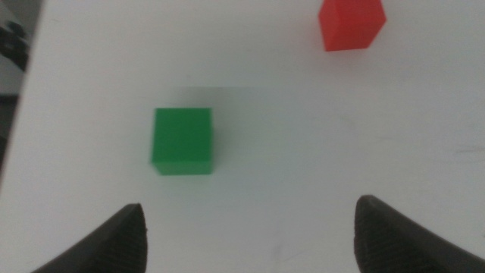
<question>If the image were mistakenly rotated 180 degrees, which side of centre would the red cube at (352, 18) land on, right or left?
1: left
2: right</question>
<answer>1</answer>
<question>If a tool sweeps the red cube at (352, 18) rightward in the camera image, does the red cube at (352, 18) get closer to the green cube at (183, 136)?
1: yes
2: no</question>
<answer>2</answer>
